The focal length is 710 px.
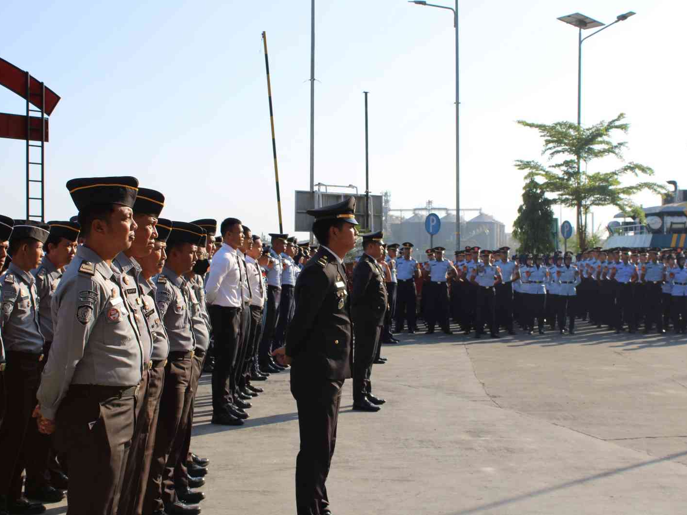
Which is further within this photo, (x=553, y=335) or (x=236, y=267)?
(x=553, y=335)

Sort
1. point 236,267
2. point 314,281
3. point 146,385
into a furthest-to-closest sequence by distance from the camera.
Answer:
point 236,267
point 314,281
point 146,385

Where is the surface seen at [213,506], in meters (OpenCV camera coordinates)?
(-0.89, 1.70, 4.84)

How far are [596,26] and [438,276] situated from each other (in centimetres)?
1534

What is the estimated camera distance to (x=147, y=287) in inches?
163

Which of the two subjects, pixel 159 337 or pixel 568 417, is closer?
pixel 159 337

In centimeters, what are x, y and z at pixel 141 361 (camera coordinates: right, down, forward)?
(-92, 47, 321)

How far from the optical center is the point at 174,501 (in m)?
4.63

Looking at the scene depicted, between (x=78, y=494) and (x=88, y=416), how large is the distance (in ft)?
1.05

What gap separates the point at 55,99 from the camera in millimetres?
11349

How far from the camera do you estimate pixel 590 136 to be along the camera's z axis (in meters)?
26.4

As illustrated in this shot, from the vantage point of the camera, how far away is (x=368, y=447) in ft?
21.2

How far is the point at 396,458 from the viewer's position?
19.8 feet

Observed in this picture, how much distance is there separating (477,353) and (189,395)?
922cm

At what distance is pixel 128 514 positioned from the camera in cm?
358

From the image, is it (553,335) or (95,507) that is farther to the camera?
(553,335)

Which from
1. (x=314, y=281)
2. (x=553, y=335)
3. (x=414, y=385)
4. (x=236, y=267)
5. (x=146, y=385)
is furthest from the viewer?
(x=553, y=335)

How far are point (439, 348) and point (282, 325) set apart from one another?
3.79 m

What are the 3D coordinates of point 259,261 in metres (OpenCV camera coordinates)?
(-1.29, 0.06, 10.95)

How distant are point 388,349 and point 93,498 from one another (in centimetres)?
1144

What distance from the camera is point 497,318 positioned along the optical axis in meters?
17.7

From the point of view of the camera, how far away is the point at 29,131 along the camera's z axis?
36.0 ft

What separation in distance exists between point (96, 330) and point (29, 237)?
210cm
